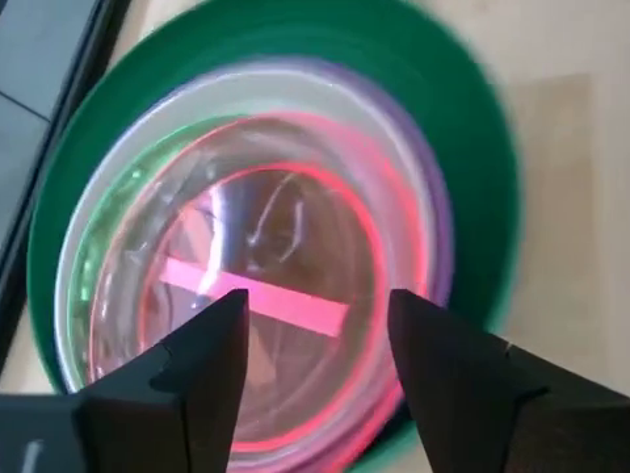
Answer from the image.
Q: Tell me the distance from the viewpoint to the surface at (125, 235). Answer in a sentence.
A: By my estimate, the surface at (125, 235) is 21.0 cm from the camera.
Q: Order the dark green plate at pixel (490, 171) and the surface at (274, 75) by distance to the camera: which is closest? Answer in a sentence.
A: Between the dark green plate at pixel (490, 171) and the surface at (274, 75), the one more in the foreground is the dark green plate at pixel (490, 171).
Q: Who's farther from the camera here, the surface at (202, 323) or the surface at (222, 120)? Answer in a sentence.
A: Of the two, the surface at (202, 323) and the surface at (222, 120), the farther is the surface at (222, 120).
